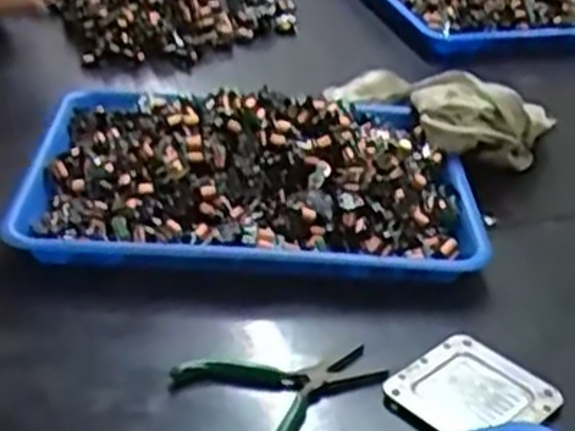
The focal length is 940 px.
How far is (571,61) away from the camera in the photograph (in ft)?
3.477

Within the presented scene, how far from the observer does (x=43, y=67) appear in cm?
94.4

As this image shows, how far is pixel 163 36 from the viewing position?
38.60 inches

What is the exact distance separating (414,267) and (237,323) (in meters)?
0.128

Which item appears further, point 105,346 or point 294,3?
point 294,3

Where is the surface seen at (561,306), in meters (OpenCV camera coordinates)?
(0.188, 0.062, 0.641)

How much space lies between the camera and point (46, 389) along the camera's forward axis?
0.528 m

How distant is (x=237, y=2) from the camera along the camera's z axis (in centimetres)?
105.2

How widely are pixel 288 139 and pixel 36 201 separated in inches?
7.43

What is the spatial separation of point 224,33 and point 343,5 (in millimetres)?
214

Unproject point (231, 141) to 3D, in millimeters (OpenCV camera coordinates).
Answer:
(-42, -54, 694)

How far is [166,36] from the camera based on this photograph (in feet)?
3.224

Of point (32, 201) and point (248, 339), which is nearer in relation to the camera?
point (248, 339)

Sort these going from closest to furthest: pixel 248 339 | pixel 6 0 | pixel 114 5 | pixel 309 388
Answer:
pixel 309 388, pixel 248 339, pixel 6 0, pixel 114 5

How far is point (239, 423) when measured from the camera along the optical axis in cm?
52.6

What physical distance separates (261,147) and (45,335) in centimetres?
21.4

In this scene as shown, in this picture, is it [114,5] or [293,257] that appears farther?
[114,5]

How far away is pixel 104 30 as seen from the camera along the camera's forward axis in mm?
971

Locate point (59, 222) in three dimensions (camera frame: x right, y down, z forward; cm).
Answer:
(-16.0, 0.5, 65.8)

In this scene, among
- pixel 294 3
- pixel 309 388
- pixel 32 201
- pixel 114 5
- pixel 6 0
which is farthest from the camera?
pixel 294 3

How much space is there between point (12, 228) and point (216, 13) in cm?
47.4

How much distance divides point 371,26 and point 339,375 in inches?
24.05

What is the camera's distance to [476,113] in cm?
76.1
